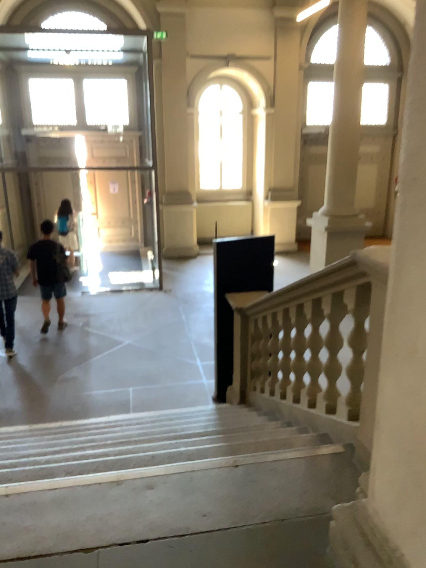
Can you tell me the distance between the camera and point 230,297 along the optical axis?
15.2ft

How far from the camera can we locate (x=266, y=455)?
2336 mm

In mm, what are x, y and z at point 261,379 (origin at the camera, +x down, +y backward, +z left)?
(911, -4246, -446)

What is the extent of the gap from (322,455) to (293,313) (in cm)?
120

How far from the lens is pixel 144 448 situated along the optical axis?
9.22 feet

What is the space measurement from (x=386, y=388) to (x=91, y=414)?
142 inches

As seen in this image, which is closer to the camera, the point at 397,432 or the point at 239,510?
the point at 397,432

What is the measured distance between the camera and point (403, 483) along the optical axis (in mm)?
1382

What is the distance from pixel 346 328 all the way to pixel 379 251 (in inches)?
30.5

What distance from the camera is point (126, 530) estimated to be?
6.13 ft

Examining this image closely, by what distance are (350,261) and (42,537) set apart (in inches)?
69.9

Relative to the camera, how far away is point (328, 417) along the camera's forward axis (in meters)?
2.80

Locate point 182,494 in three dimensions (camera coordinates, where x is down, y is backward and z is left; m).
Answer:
(0.94, -2.06, 0.13)

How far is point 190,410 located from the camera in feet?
13.0

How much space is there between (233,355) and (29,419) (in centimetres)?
202

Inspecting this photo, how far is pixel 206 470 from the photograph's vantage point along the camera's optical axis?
2.21 meters

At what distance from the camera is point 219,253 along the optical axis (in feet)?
16.2

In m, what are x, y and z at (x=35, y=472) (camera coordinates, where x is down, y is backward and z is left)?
(0.99, -2.42, 0.90)

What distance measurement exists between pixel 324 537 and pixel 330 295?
4.19 feet
